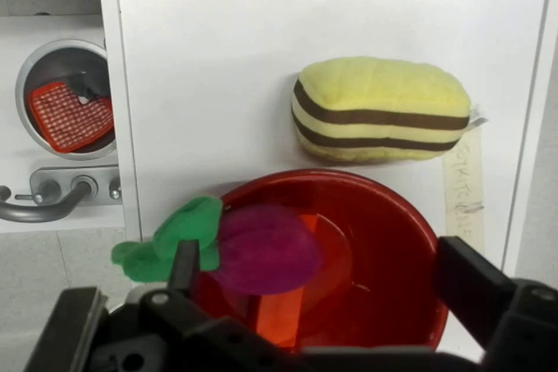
shallower of the curved faucet and the round sink: The curved faucet
object length the yellow striped toy at (380, 107): 86 millimeters
the yellow striped toy at (380, 107) depth value: 204 millimeters
width (the yellow striped toy at (380, 107)): 51 millimeters
the red checked cloth z distance from camera: 610 millimeters
the red bowl at (382, 251) to the curved faucet at (29, 214) straight line: 391 millimeters
